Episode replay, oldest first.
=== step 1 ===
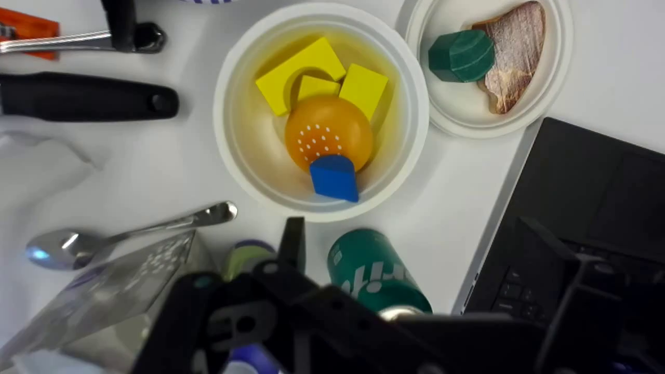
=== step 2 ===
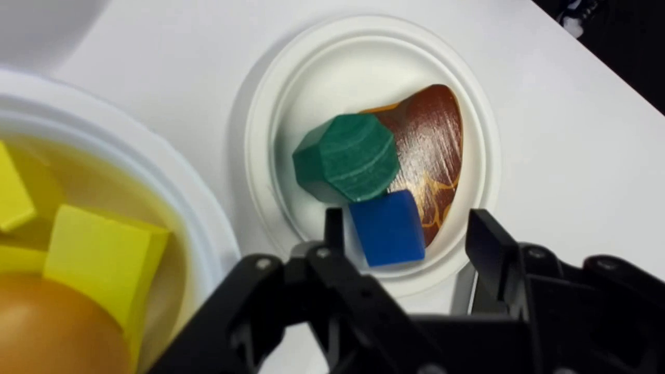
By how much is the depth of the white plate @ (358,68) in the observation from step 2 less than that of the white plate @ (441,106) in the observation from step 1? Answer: 13.2 cm
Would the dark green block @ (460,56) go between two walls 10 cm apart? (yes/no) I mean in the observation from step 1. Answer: yes
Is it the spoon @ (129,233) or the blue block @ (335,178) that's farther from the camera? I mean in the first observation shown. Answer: the spoon
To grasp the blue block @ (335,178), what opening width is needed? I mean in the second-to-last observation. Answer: 3.4 cm
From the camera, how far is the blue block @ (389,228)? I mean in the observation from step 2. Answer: 19.3 cm
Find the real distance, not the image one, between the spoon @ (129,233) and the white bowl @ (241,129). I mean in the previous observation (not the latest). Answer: 14.8 cm
